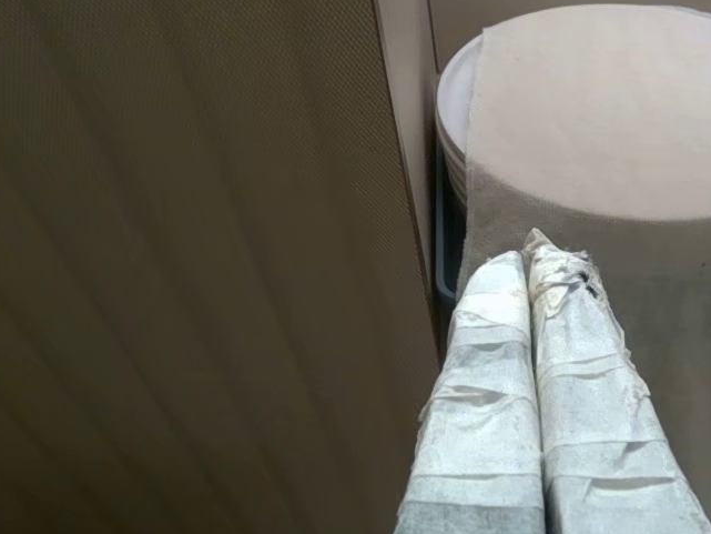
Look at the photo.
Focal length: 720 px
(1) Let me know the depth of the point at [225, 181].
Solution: It's roughly 304 mm from the lens.
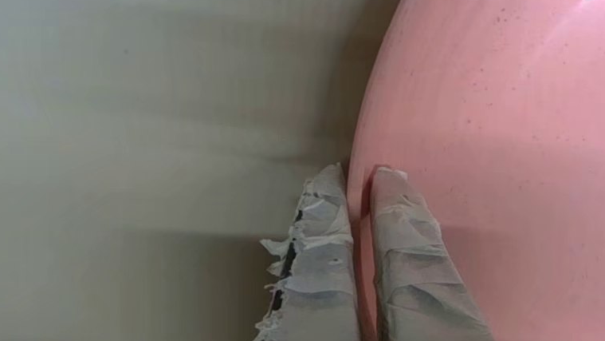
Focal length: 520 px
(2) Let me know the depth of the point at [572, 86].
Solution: It's roughly 157 mm from the lens.
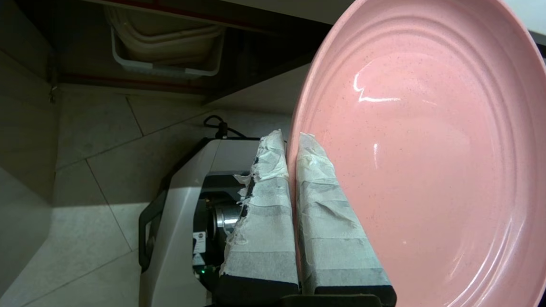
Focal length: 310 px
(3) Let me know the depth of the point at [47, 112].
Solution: It's roughly 718 mm from the lens.
